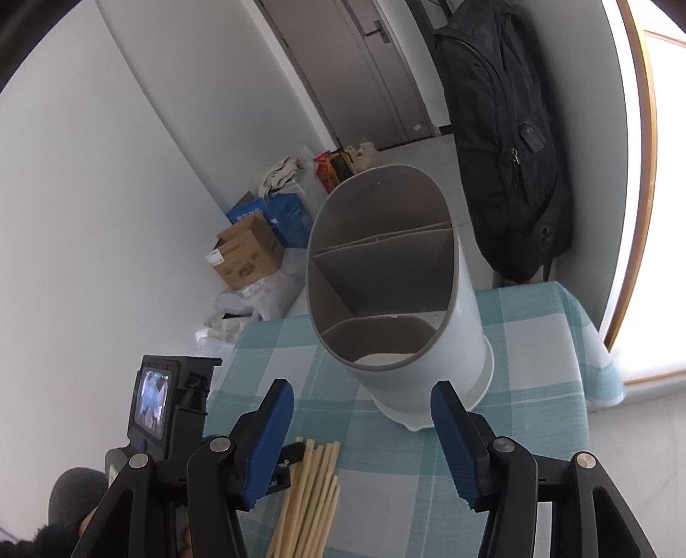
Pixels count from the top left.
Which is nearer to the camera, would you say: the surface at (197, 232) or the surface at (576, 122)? surface at (576, 122)
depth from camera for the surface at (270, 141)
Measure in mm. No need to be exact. 1772
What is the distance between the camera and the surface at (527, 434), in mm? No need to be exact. 168
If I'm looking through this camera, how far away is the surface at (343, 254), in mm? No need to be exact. 205
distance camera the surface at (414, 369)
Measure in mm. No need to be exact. 157
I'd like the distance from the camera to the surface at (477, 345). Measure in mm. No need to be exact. 186
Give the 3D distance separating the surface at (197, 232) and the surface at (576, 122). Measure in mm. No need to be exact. 1337
